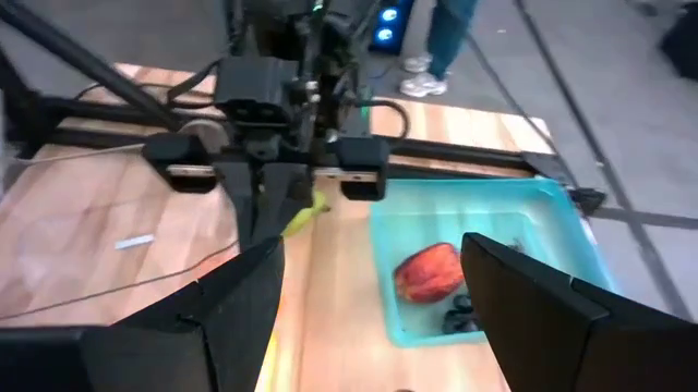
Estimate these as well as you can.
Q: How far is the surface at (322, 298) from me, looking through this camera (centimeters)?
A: 39.9 cm
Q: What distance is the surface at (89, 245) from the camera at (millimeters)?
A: 401 mm
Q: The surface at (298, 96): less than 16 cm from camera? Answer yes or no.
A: no
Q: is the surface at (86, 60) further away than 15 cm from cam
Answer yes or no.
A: yes
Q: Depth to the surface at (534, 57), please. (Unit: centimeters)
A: 244.7 cm
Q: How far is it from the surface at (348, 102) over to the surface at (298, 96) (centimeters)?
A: 16.8 cm
